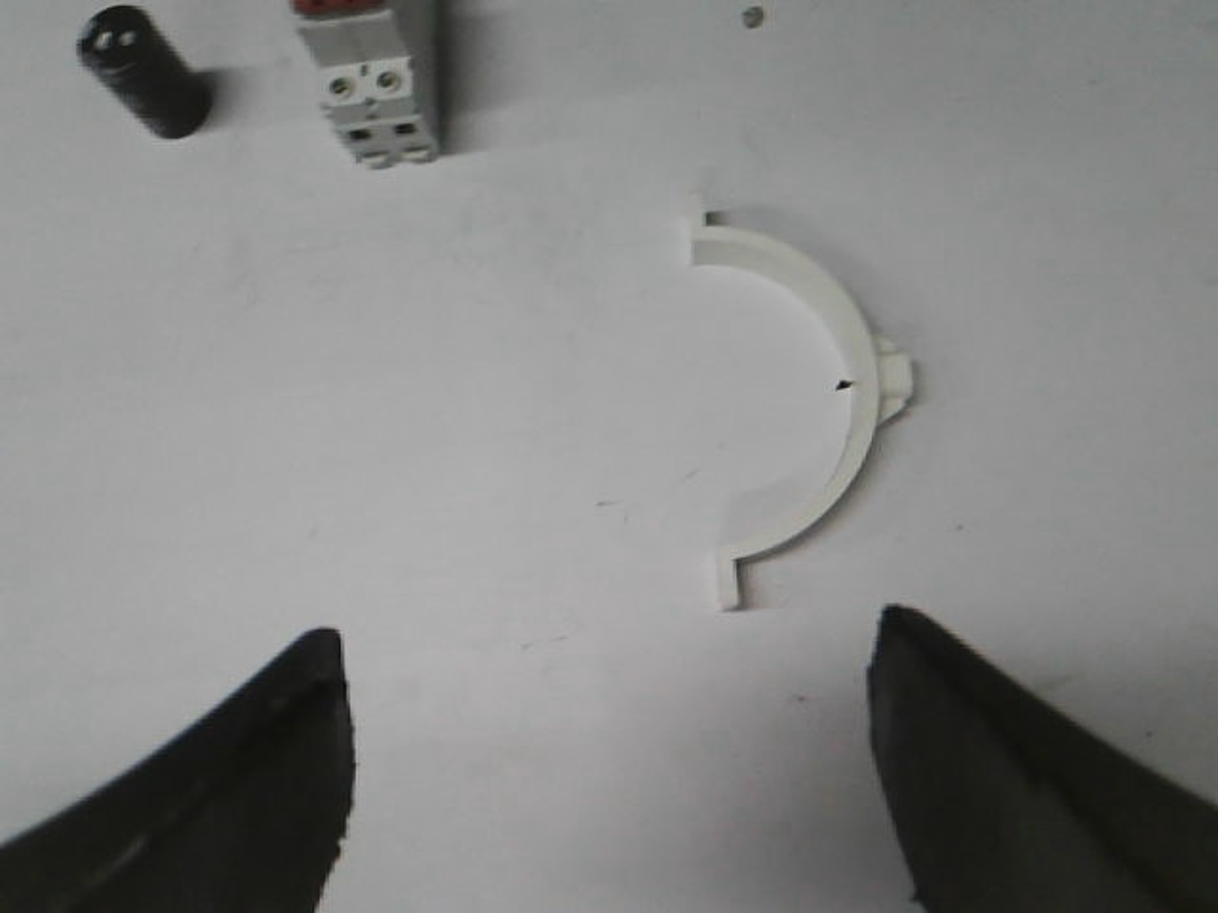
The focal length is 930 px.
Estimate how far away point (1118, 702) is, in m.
0.308
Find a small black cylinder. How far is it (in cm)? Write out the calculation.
Pixel: (128, 56)
Edges: (120, 98), (170, 48)
Apparent size = √((170 − 120)² + (98 − 48)²) = 71 px
Actual size ≈ 2.7 cm
Depth = focal length × actual size / apparent size = 930 × 2.7 / 71 = 35.4 cm
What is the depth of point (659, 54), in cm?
38.8
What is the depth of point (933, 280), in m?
0.352
